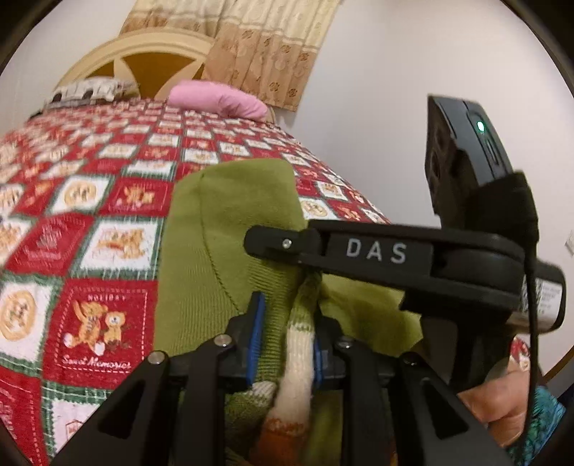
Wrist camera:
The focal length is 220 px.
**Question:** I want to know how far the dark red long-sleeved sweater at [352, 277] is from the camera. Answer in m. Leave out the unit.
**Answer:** No dark red long-sleeved sweater in view.

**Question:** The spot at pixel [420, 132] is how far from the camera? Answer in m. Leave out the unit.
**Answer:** 1.081

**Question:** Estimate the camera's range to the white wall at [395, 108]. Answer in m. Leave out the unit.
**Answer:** 1.220

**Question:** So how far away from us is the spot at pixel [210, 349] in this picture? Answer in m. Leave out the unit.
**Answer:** 0.071

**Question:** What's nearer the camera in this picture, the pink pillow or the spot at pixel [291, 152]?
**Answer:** spot at pixel [291, 152]

